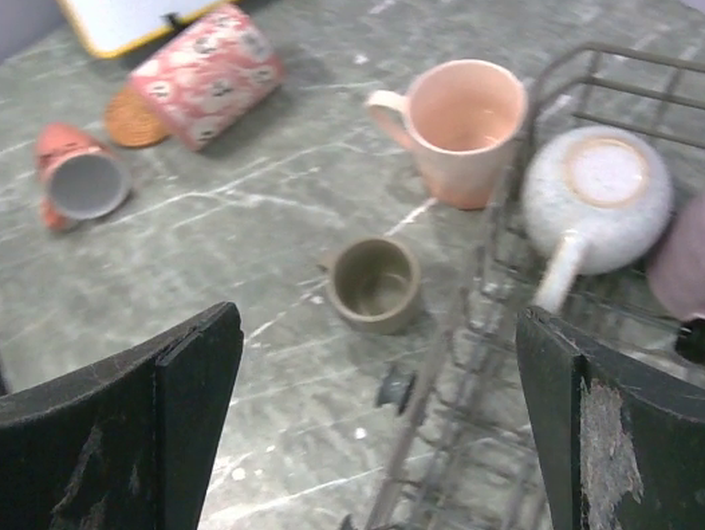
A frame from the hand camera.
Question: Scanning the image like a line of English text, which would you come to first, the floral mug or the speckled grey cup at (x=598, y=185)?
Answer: the floral mug

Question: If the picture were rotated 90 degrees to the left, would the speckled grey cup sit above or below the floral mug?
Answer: above

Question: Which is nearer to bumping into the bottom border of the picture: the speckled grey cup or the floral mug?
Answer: the speckled grey cup

